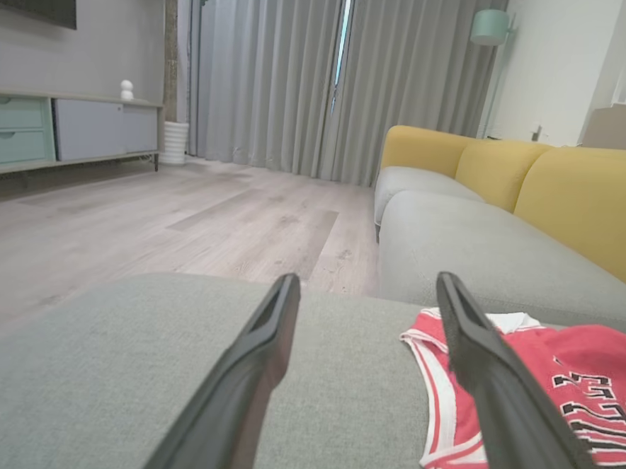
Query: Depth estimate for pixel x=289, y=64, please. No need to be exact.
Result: 3.5 m.
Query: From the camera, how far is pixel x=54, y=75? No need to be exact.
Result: It's 2.3 m away.
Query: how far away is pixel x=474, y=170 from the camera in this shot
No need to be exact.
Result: Close to 2.2 m.
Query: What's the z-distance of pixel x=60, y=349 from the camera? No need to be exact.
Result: 0.3 m.
